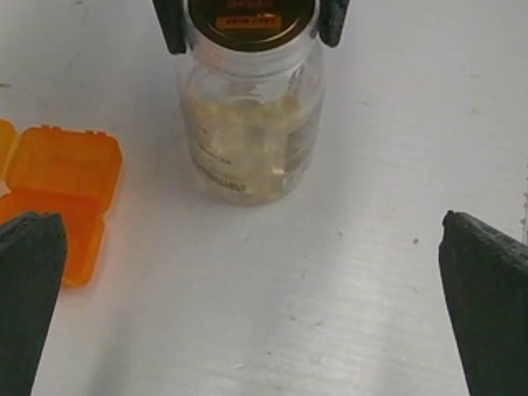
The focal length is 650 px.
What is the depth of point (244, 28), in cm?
18.1
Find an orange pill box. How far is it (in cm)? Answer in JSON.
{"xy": [65, 173], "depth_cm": 24.3}
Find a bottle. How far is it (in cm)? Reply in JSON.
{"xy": [252, 68], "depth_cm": 18.4}
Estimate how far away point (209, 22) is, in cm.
18.3
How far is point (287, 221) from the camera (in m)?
0.255
